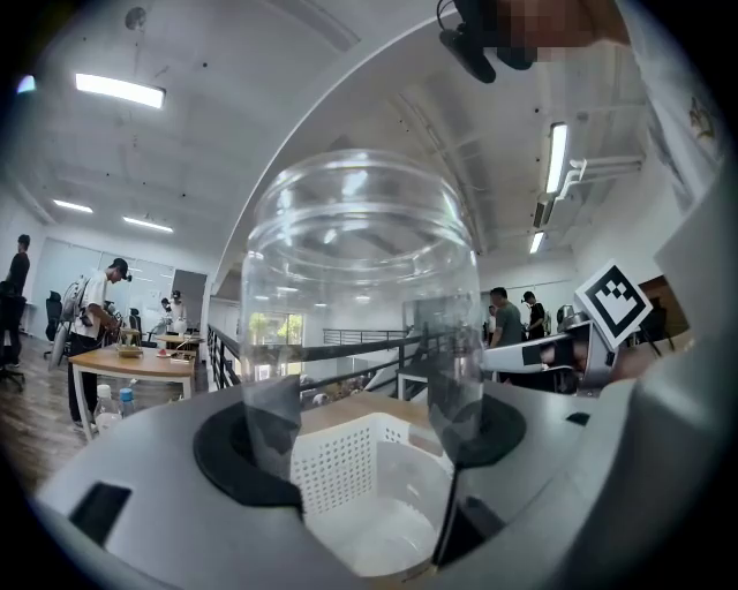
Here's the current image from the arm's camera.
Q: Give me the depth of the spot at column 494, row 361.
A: Estimated at 0.15 m.
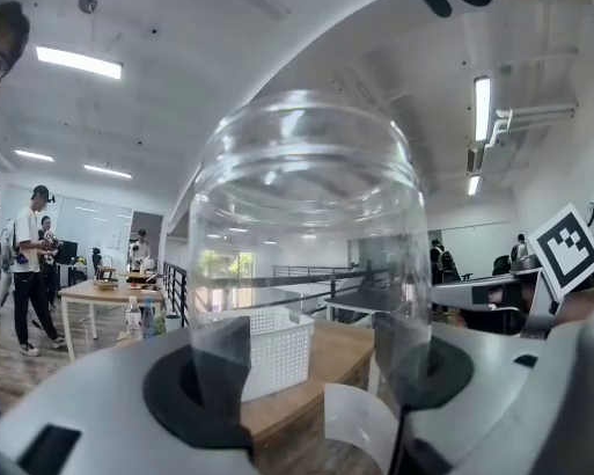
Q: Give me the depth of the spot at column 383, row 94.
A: Estimated at 1.87 m.
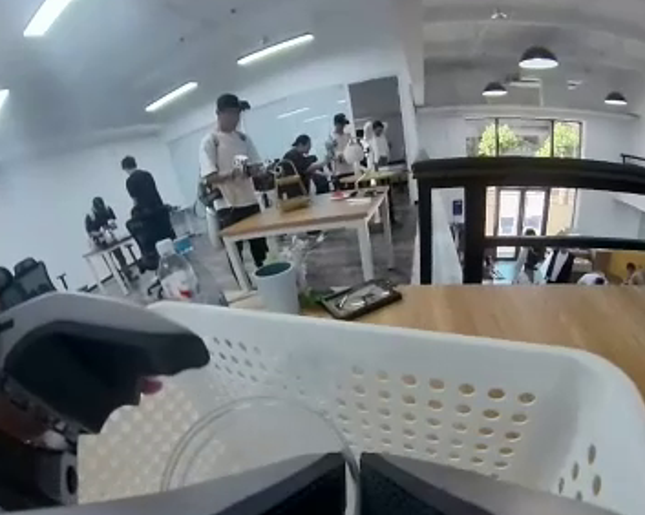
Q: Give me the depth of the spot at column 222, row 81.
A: Estimated at 5.11 m.
